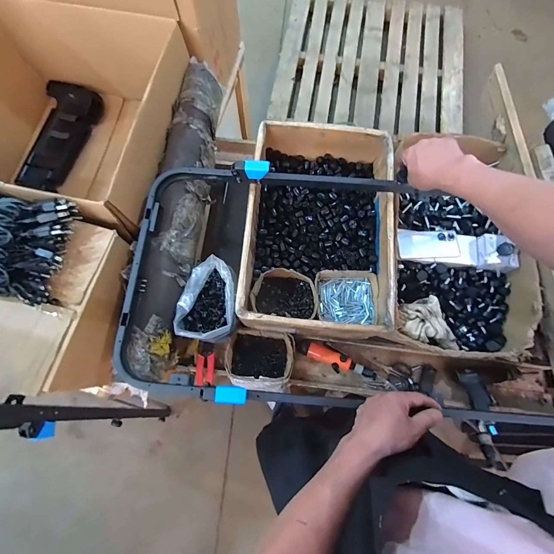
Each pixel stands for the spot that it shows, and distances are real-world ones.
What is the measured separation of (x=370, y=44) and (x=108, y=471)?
274.7 centimetres

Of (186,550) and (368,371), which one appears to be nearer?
(368,371)

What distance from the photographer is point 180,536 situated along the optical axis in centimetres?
135.3

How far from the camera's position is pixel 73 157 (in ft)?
3.118

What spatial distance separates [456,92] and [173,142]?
1809 millimetres

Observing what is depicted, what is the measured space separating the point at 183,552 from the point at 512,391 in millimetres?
1487

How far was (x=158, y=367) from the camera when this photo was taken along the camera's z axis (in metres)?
0.664

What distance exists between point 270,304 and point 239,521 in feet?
3.458

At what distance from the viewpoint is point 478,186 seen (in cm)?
44.2

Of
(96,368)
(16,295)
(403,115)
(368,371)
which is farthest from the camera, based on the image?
(403,115)

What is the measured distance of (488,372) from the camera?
793mm

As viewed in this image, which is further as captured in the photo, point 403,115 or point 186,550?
point 403,115

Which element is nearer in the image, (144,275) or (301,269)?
(144,275)

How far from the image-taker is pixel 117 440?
1.375m

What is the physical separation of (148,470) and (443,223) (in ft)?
5.234

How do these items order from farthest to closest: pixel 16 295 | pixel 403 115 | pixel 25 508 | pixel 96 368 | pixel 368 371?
1. pixel 403 115
2. pixel 25 508
3. pixel 368 371
4. pixel 96 368
5. pixel 16 295

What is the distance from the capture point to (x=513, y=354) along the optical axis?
25.33 inches

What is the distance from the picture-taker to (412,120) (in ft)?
5.601

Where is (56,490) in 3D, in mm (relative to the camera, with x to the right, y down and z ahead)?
(-967, 935, 1317)

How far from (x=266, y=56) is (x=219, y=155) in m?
1.295

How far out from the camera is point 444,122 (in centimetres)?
171.3

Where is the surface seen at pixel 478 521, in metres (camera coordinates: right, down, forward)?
(0.184, 0.223, 0.273)

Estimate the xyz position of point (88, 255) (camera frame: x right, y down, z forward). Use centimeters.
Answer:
(-39.7, -4.5, 63.2)
